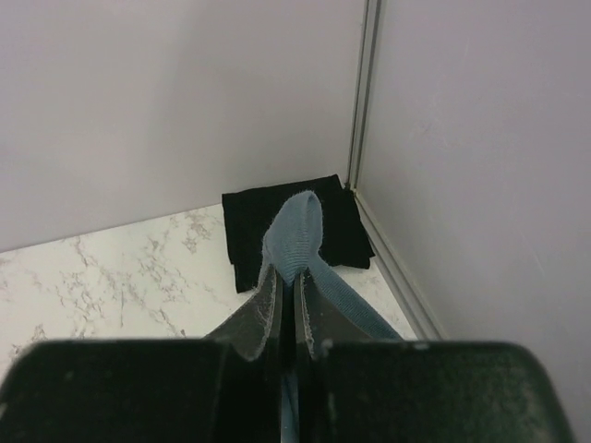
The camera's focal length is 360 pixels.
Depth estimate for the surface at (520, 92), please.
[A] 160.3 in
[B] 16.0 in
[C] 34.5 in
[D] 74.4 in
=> B
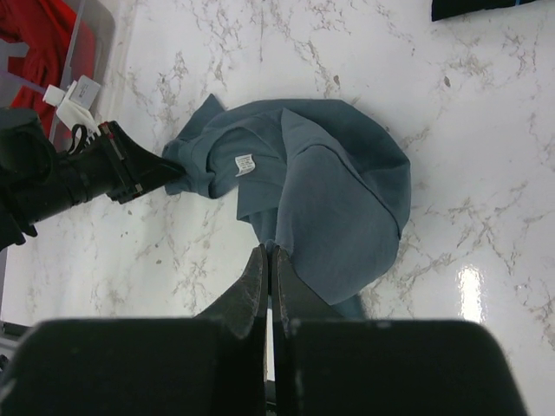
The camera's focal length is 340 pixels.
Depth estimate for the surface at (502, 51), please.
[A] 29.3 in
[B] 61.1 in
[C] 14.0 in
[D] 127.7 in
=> C
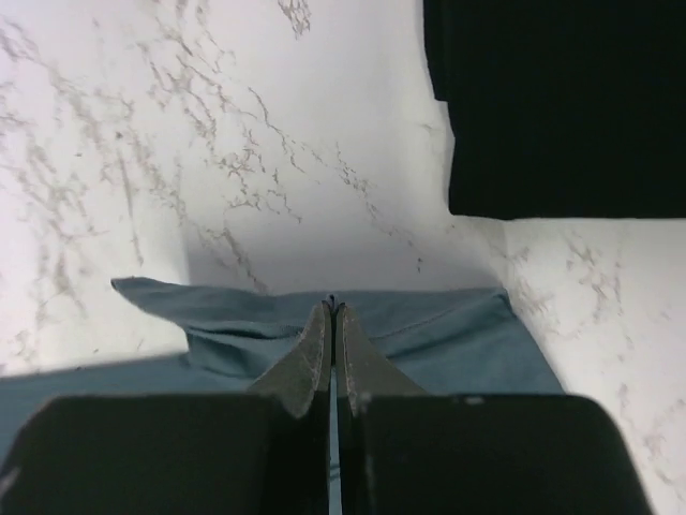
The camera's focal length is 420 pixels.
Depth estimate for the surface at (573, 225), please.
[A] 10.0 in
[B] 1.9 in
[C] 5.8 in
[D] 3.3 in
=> A
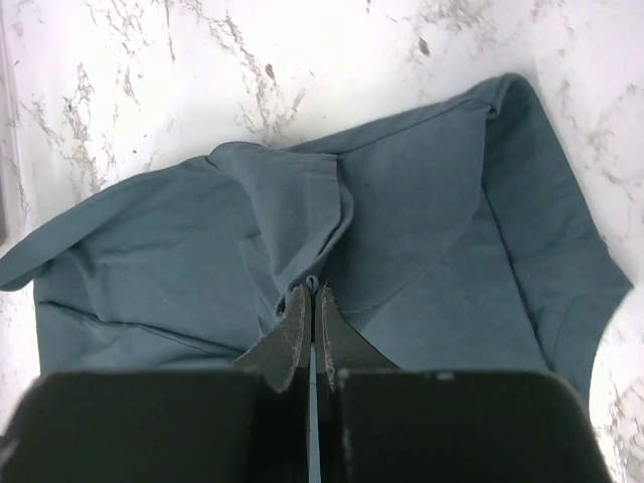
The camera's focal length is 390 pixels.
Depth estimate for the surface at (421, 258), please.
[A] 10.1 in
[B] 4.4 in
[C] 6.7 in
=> A
